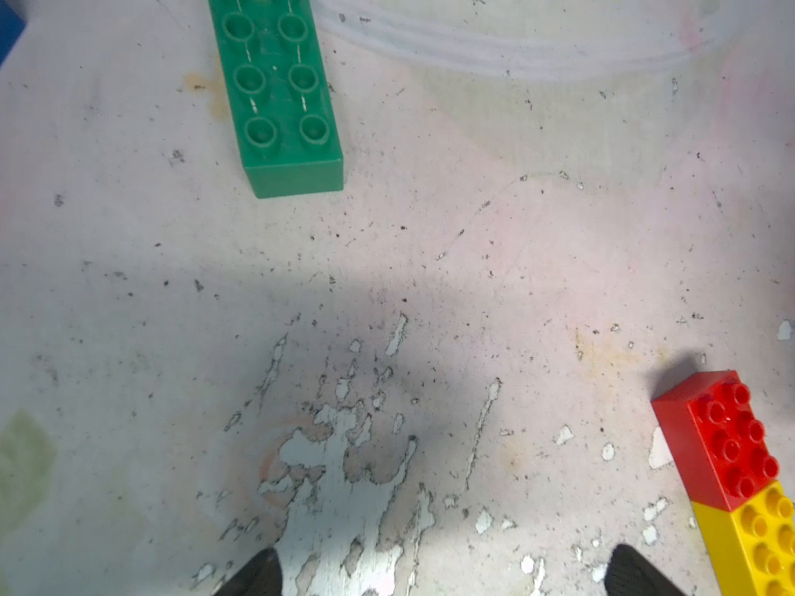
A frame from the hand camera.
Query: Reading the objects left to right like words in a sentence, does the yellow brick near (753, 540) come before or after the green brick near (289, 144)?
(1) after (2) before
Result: (1) after
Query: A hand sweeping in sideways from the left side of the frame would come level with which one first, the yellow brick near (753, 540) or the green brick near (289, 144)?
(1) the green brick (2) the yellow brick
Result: (1) the green brick
